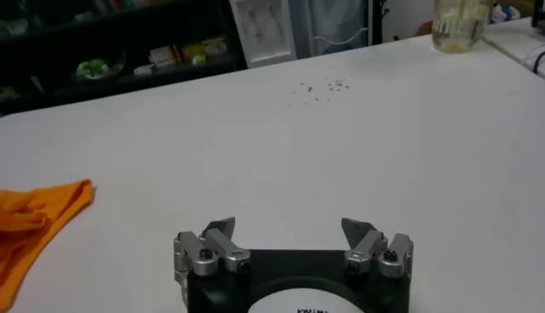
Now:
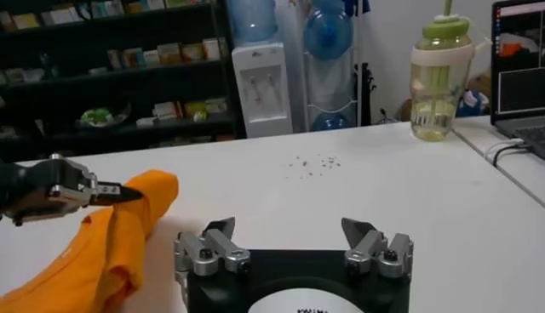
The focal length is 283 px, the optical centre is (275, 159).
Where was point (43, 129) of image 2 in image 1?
[41, 86]
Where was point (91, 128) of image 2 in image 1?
[89, 80]
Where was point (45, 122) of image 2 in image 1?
[41, 79]
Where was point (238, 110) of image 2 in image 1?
[239, 49]
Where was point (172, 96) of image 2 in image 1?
[167, 39]
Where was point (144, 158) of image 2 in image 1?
[137, 99]
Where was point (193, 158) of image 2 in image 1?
[189, 95]
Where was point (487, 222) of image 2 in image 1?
[525, 134]
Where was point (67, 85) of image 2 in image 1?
[55, 36]
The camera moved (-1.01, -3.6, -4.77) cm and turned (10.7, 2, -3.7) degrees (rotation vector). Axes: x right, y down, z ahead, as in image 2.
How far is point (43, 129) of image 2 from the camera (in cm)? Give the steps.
Match in image 1: (41, 86)
Lens distortion: small
Without the rotation = (41, 86) rotated by (-10.7, -2, 3.7) degrees = (36, 124)
Shift in x = 36 - 43 = -7 px, too small to triangulate
Estimated depth ≈ 199.0 cm
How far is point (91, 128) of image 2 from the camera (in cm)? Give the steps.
Match in image 1: (89, 80)
Lens distortion: small
Without the rotation = (89, 80) rotated by (-10.7, -2, 3.7) degrees = (86, 122)
Shift in y = 122 - 128 = -6 px, too small to triangulate
Estimated depth ≈ 195.7 cm
